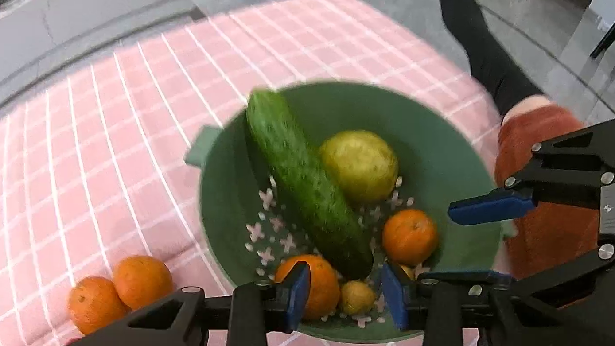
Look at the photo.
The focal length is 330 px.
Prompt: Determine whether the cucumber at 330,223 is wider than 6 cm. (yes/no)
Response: No

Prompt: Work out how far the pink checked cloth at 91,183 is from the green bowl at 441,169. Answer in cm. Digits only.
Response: 32.2

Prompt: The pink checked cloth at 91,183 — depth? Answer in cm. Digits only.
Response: 25.0

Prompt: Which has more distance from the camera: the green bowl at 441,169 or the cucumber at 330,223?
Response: green bowl

